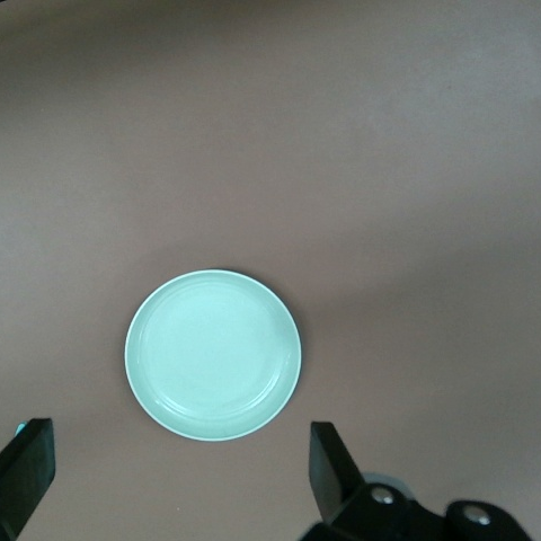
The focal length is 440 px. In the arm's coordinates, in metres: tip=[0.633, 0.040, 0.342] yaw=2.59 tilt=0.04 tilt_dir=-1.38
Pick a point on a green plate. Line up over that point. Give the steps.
Green plate: at (213, 352)
Where the gripper would land: (210, 298)
Offset right in the image ≈ 0.002 m
Offset up in the image ≈ -0.063 m
Image right, in the arm's axes = (cos(yaw), sin(yaw)) = (cos(2.59), sin(2.59)) = (-0.852, 0.524)
Image up, in the arm's axes = (-sin(yaw), cos(yaw)) = (-0.524, -0.852)
Move = offset right × image right + offset up × image up = 0.002 × (-0.852, 0.524) + (-0.063) × (-0.524, -0.852) = (0.031, 0.055) m
Target = tip + move = (0.633, 0.040) + (0.031, 0.055) = (0.664, 0.095) m
Length of the move = √(0.031² + 0.055²) = 0.063 m
Lined up before the move (within 0.02 m)? 0.063 ≥ 0.02, so no
